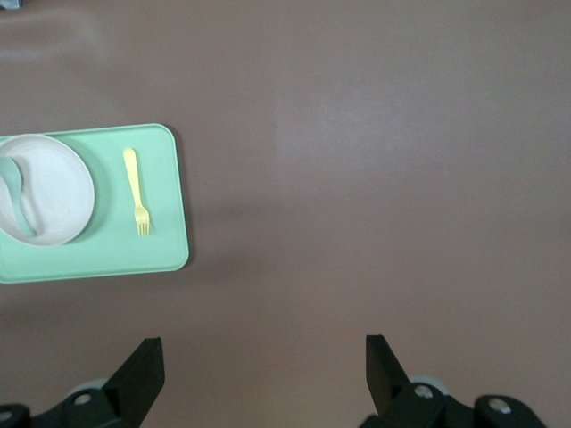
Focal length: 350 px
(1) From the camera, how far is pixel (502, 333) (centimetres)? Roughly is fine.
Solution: Close to 65 cm.
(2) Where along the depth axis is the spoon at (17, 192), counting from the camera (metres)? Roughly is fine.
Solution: I'd say 0.60 m.
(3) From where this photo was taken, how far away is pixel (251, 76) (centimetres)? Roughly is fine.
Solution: Roughly 59 cm from the viewpoint.
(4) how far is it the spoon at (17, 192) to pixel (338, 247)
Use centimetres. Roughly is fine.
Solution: About 58 cm, straight-line.
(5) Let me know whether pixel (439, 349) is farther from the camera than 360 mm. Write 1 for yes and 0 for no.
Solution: 1
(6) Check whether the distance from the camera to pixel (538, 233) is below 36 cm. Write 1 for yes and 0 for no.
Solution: 0
